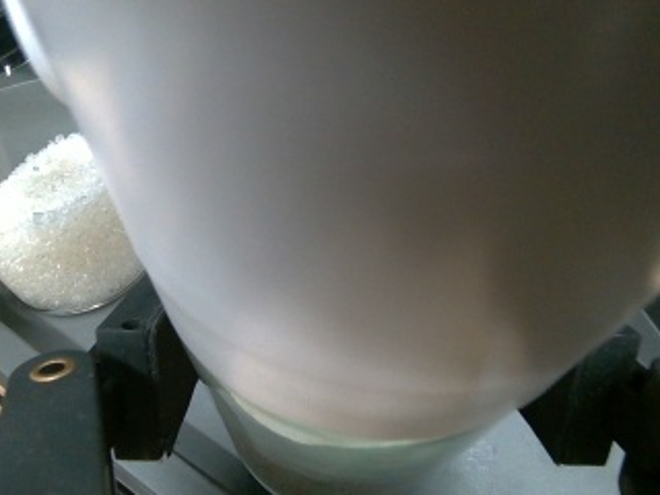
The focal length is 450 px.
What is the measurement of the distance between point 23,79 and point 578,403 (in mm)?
146

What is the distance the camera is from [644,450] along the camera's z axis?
0.219 ft

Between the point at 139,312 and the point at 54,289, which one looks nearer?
the point at 139,312

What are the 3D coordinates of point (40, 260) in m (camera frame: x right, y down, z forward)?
(-0.098, 0.004, 0.145)

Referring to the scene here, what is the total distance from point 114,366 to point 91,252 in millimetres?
100

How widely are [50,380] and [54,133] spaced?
0.318ft

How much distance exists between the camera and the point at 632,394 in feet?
0.227

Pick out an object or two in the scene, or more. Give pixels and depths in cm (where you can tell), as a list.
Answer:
- white container [382, 207]
- granule jar [48, 221]: 13.8 cm

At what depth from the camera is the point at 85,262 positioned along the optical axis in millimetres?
155

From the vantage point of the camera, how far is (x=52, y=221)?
0.139 m

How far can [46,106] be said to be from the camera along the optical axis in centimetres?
12.3

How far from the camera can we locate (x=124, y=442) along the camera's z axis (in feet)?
0.239

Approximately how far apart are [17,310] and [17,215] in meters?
0.056

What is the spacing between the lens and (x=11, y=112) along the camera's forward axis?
118 millimetres

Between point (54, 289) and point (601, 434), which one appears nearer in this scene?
point (601, 434)

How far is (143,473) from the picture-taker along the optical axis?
0.107 metres

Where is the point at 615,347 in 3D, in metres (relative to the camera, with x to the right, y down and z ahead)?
(0.043, 0.015, 0.070)
